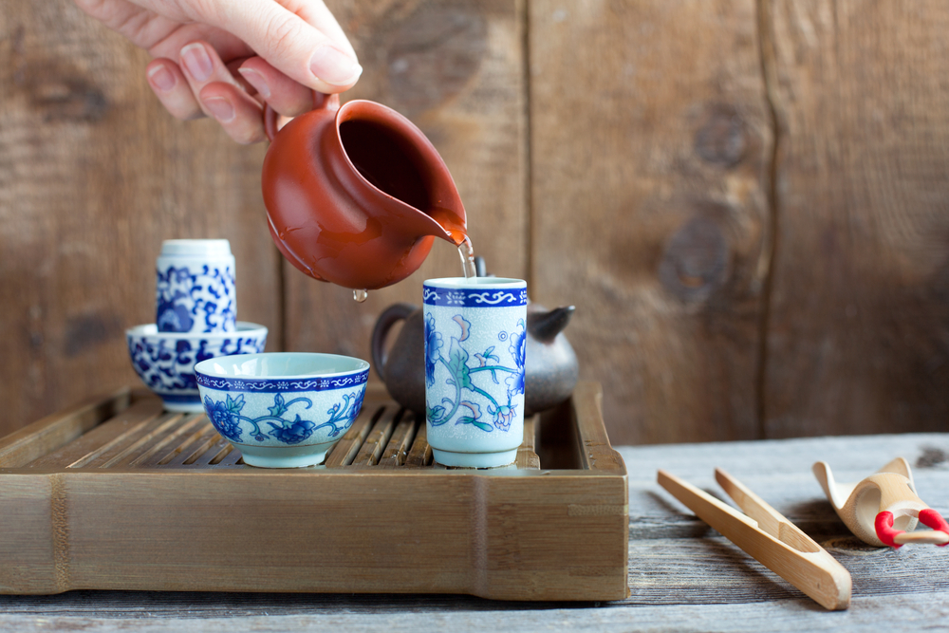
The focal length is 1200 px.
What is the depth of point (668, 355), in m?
0.624
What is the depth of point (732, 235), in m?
0.609
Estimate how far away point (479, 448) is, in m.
0.388
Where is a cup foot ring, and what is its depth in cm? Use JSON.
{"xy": [283, 456], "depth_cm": 39.6}
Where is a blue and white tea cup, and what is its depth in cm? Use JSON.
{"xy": [475, 370], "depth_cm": 38.7}
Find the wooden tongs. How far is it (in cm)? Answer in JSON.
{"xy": [768, 538], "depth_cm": 39.0}
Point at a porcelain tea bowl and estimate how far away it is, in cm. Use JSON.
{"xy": [282, 403], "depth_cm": 38.8}
